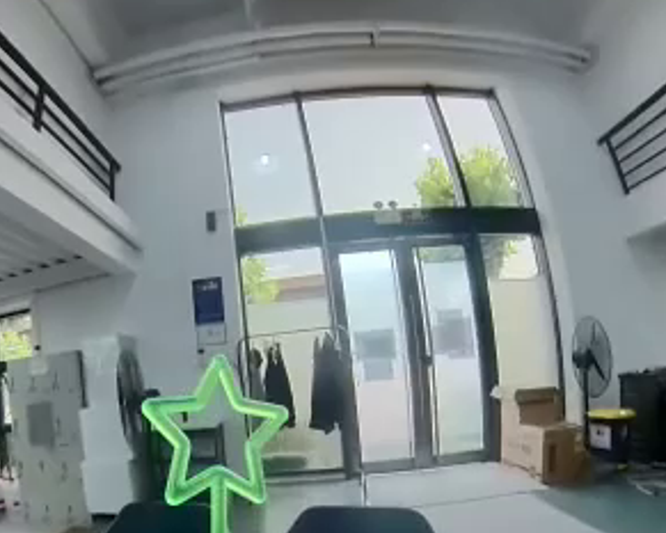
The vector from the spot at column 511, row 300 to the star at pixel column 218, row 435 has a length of 3.41 m.
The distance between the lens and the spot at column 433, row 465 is 3.21 m.
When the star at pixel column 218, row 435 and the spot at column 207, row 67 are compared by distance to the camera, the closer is the star at pixel column 218, row 435.
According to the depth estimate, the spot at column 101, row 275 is 3.08 m from the camera.
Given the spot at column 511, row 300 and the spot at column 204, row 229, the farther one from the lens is the spot at column 511, row 300.
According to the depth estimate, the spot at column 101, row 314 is 2.95 m from the camera.
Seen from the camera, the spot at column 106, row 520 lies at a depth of 2.02 m.
